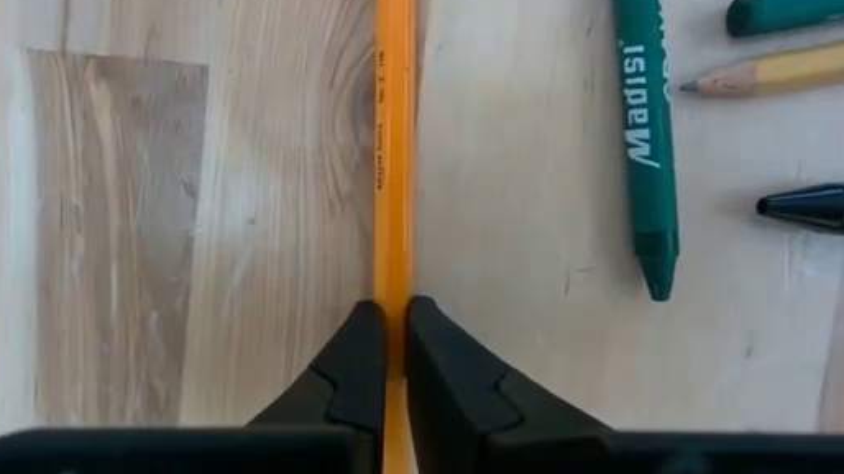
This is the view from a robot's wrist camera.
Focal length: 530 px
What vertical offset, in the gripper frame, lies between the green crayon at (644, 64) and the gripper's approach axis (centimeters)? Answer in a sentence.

In the tool frame, the up-or-down offset from the tool line to the green crayon at (644, 64) is 5.2 cm up.

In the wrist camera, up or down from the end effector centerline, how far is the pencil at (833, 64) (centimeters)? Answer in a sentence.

In the wrist camera image, the vertical offset of the pencil at (833, 64) from the gripper's pointing line is 5.2 cm up.

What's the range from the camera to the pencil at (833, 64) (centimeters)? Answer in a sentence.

The range from the camera to the pencil at (833, 64) is 9.6 cm.

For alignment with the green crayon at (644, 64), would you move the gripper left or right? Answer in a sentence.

To center on the green crayon at (644, 64), the arm must translate right.

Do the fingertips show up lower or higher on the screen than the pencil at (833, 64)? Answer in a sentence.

The fingertips are lower in the picture.

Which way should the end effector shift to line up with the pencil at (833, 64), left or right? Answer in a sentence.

Relative to the end effector, the pencil at (833, 64) falls on the right.

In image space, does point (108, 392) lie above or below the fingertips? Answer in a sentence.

In the image, point (108, 392) is below the fingertips.

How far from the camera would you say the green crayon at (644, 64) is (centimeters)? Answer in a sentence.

The camera is separated from the green crayon at (644, 64) by 9.8 cm.

